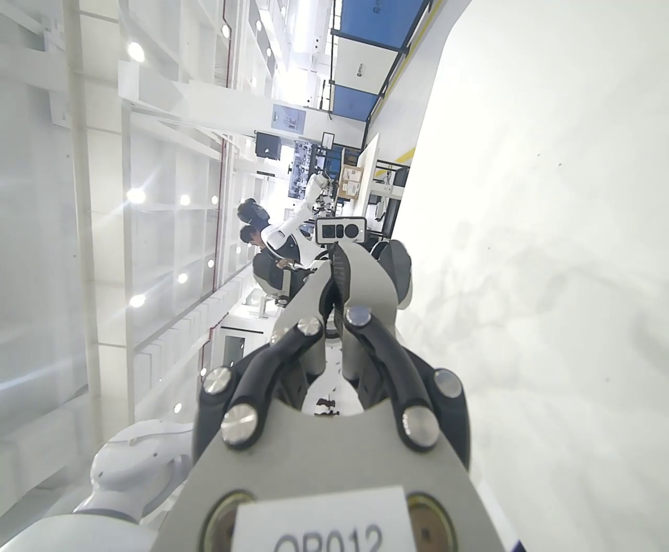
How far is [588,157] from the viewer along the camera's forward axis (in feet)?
0.53

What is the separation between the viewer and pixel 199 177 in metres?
4.02

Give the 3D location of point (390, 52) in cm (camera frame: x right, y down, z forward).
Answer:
(48.3, -251.8, 283.8)

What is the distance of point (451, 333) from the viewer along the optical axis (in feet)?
0.94

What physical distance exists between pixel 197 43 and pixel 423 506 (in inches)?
200.07

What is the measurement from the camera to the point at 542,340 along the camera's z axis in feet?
0.58

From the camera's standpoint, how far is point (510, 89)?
24.7 cm

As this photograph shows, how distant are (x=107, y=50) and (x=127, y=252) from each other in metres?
2.05

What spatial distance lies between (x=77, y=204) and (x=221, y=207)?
85.79 inches

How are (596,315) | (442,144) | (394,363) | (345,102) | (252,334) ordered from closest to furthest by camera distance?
(394,363), (596,315), (442,144), (345,102), (252,334)

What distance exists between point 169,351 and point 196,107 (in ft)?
11.78

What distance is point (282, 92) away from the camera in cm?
455.4

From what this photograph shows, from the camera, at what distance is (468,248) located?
27.8 cm

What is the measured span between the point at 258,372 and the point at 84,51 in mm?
3961

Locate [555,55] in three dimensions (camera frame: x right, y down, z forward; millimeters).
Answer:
(175, -174, 199)

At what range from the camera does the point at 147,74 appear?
249.4 centimetres

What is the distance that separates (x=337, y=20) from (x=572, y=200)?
3.56 metres

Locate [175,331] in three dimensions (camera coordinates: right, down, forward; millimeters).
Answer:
(-2798, 1160, 3697)

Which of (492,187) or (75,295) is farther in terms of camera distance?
(75,295)

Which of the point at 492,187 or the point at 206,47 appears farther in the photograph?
the point at 206,47

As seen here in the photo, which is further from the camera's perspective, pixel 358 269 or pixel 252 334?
pixel 252 334

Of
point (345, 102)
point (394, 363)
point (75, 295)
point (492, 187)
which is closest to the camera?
point (394, 363)

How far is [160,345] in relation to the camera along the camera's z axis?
345.7 centimetres
